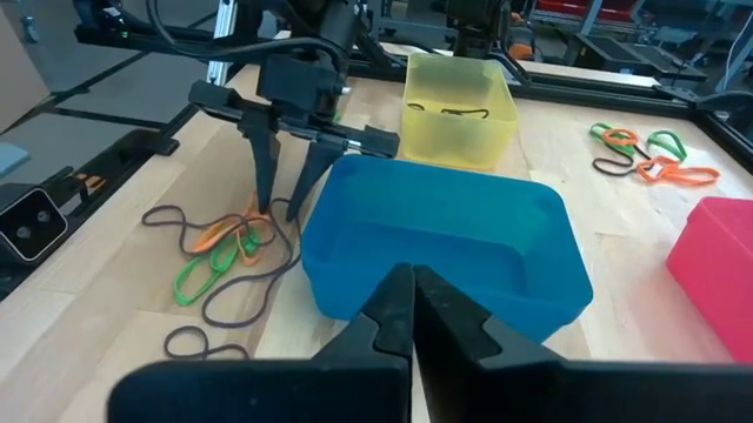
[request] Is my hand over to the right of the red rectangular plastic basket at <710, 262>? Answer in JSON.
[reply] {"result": false}
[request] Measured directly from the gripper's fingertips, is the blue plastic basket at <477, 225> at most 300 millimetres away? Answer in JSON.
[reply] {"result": true}
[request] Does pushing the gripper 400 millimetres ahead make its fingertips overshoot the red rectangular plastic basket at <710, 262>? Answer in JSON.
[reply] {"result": true}
